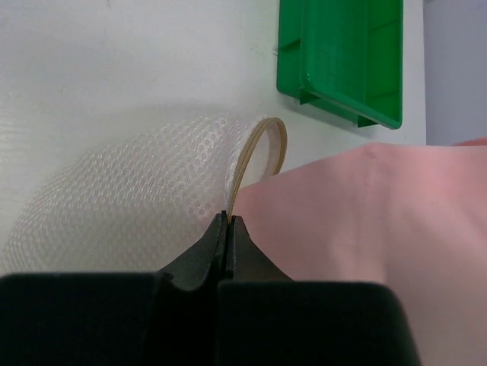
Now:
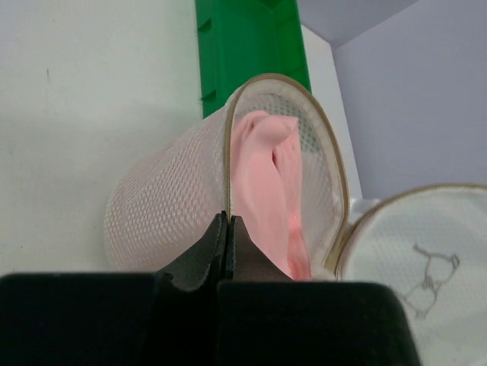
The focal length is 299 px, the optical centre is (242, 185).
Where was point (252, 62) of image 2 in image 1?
[337, 10]
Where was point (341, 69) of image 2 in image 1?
[430, 31]
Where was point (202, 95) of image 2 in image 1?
[279, 45]
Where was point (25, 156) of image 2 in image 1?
[75, 96]
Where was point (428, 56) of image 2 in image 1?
out of view
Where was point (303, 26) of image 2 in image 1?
out of view
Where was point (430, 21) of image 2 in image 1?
out of view
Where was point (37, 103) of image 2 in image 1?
[93, 30]
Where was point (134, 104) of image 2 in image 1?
[202, 46]
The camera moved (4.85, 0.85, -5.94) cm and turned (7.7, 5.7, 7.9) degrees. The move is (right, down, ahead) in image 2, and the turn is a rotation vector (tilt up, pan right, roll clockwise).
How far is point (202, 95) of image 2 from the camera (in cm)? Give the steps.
Match in image 1: (279, 45)
Lens distortion: small
With the camera's turn undone = (279, 45) rotated by (-7.7, -5.7, -7.9) degrees = (232, 90)
Shift in x = 232 - 202 = 30 px
Pixels from centre = 232 - 242 = -10 px
Depth = (focal length · move right - pixels from centre · move ahead) / shift = (299 · 4.85 - (-10) · (-5.94)) / 30 = (1450.15 - 59.4) / 30 = 1390.75 / 30 = 46.4 cm
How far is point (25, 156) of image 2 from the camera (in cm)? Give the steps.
Match in image 1: (75, 96)
Lens distortion: small
With the camera's turn undone = (75, 96) rotated by (-7.7, -5.7, -7.9) degrees = (30, 160)
Shift in x = 30 - 25 = 5 px, too small to triangulate
Depth ≈ 28.7 cm
